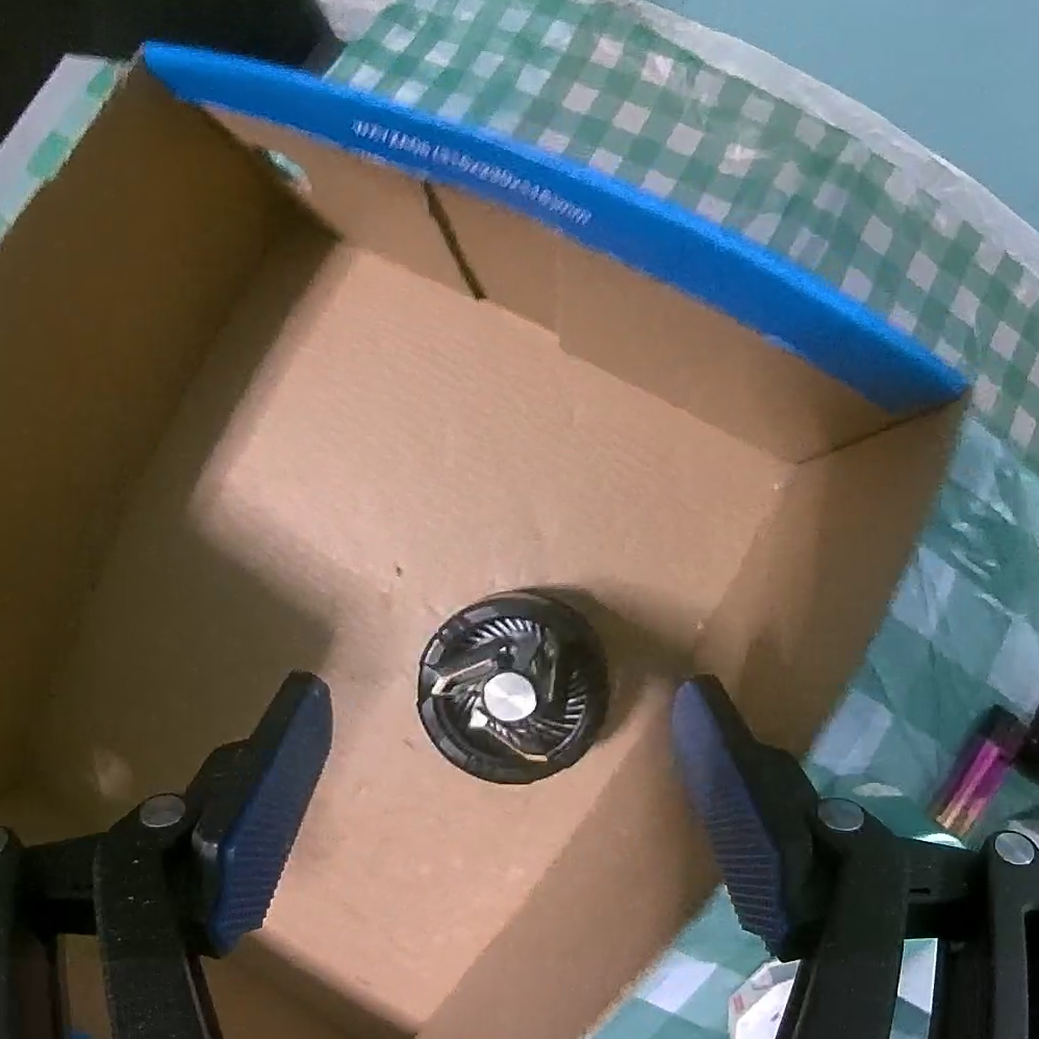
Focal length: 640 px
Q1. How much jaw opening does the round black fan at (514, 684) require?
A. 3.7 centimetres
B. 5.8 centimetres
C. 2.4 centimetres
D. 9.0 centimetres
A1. B

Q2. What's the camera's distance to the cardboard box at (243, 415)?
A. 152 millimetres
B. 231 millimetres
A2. B

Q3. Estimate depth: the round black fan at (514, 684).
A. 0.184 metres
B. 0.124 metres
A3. A

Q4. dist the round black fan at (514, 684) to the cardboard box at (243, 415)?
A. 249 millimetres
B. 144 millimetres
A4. B

